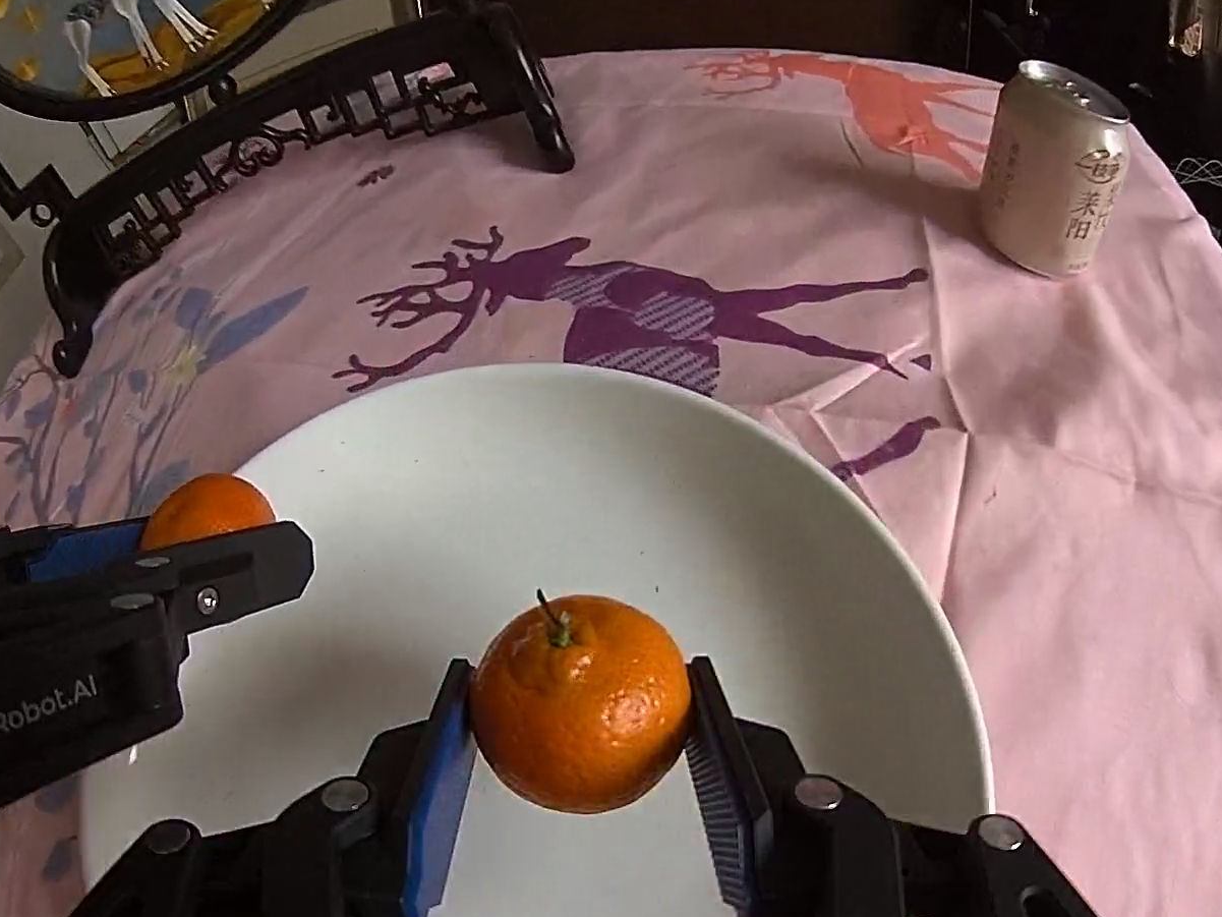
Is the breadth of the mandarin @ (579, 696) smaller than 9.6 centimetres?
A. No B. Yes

B. Yes

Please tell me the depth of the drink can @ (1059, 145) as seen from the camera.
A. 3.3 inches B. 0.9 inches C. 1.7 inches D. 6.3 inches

D. 6.3 inches

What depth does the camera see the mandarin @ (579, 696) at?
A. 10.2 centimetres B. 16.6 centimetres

A. 10.2 centimetres

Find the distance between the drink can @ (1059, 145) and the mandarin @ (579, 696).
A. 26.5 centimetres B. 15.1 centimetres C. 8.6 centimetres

A. 26.5 centimetres

